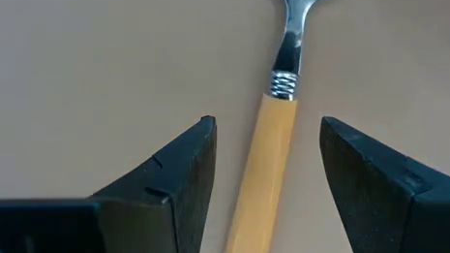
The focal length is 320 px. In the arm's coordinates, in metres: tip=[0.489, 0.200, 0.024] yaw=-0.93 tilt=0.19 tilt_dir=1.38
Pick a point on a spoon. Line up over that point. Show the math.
Spoon: at (271, 149)
Going straight down, the gripper lands at: (278, 124)
Offset right in the image ≈ -0.003 m
Offset up in the image ≈ -0.010 m
Image right, in the arm's axes = (cos(yaw), sin(yaw)) = (cos(-0.93), sin(-0.93)) = (0.598, -0.802)
Image up, in the arm's axes = (-sin(yaw), cos(yaw)) = (0.802, 0.598)
Move = offset right · image right + offset up · image up = -0.003 · (0.598, -0.802) + (-0.010) · (0.802, 0.598) = (-0.010, -0.004) m
Goal = tip + move = (0.489, 0.200) + (-0.010, -0.004) = (0.479, 0.196) m
Length of the move = √((-0.010)² + (-0.004)²) = 0.011 m
Lined up before moving (within 0.02 m)? 0.011 < 0.02, so yes
